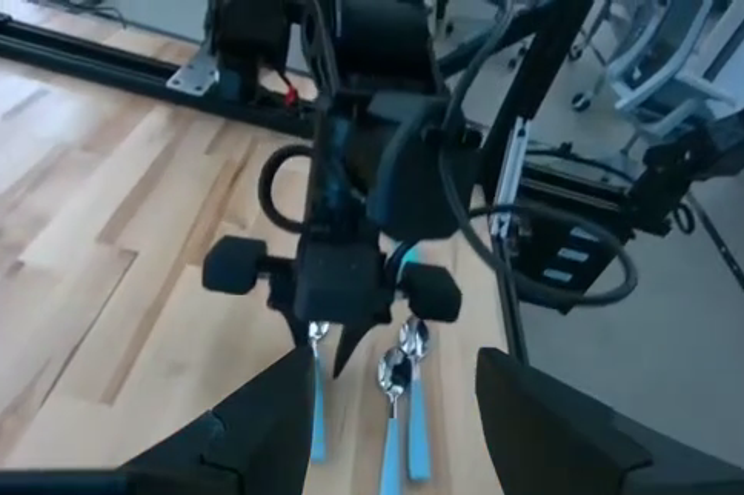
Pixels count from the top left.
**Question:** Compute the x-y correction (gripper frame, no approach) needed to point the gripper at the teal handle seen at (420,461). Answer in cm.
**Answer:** 4 to the right / 19 down

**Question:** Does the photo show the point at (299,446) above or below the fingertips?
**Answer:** below

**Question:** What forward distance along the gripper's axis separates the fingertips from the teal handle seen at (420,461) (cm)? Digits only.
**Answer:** 20

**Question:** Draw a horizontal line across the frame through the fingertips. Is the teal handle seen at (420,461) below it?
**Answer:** yes

